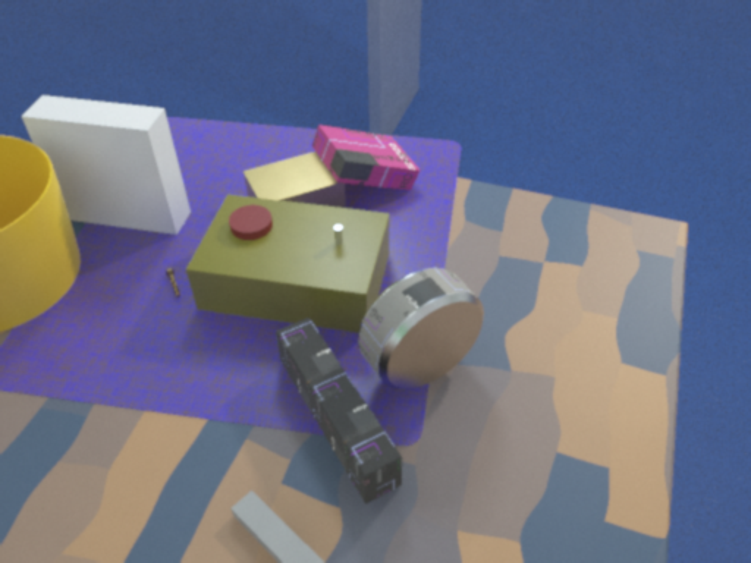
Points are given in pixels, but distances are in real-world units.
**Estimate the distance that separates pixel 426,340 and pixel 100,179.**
32 cm.

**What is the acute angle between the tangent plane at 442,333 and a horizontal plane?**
90°.

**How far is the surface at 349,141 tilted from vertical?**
65°.

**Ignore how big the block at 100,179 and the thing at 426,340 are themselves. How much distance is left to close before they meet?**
22 cm.

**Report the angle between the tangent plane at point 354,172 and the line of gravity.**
0°.

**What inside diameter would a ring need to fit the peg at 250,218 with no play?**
3 cm.

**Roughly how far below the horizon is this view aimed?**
45°.

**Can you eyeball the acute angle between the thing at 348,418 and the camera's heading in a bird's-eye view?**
29°.

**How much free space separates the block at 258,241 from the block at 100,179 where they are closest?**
5 cm.

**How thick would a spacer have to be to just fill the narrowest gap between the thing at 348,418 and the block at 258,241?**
2 cm.

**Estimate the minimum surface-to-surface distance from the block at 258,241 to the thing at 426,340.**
3 cm.

